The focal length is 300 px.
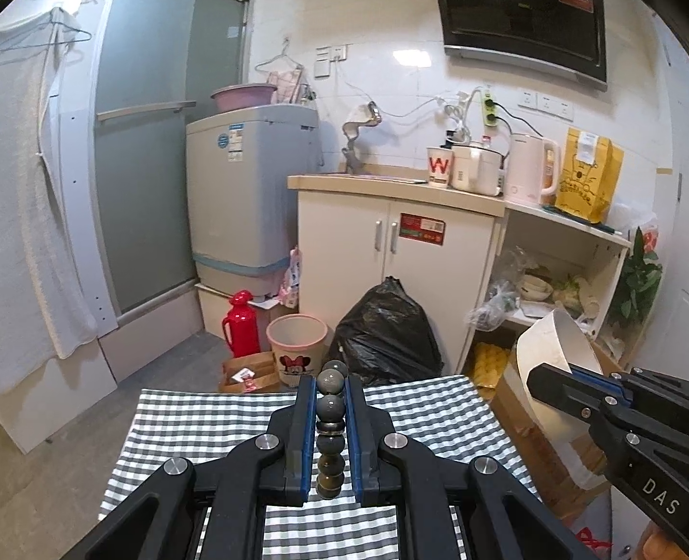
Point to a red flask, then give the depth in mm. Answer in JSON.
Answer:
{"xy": [241, 324], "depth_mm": 1096}

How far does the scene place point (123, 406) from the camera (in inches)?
35.96

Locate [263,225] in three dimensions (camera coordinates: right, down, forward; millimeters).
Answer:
(-306, -215, 1103)

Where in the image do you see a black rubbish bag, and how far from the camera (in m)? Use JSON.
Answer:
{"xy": [385, 336], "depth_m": 0.942}

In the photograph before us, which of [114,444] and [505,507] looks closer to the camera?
[505,507]

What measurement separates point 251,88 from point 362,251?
2.900 ft

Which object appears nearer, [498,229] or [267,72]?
[498,229]

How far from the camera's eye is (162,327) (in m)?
1.244

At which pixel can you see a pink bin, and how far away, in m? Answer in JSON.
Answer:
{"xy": [297, 348], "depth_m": 1.049}

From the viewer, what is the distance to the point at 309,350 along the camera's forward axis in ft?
3.523

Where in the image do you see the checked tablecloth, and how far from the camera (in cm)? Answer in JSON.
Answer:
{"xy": [195, 423], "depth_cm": 36.6}

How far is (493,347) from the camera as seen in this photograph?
1177mm

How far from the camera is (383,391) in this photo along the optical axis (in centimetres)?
46.5

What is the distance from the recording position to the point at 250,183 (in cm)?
102.4

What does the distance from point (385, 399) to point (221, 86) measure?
64.69 inches

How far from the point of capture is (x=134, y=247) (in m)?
1.054

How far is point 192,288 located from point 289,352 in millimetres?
694

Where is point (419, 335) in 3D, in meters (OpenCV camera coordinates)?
(0.235, 0.170, 0.903)

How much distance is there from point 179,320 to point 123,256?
0.462m

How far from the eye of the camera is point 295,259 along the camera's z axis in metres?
1.155

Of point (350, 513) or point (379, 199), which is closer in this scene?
point (350, 513)
